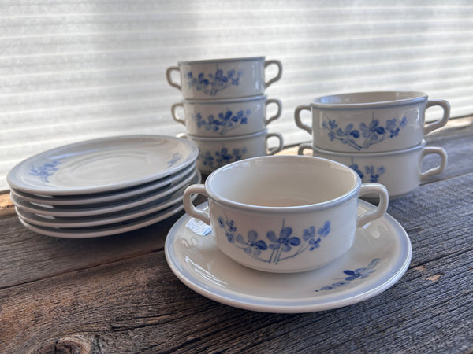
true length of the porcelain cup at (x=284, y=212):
137 millimetres.
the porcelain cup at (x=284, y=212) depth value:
323 millimetres.
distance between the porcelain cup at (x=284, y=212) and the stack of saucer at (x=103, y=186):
155 millimetres.
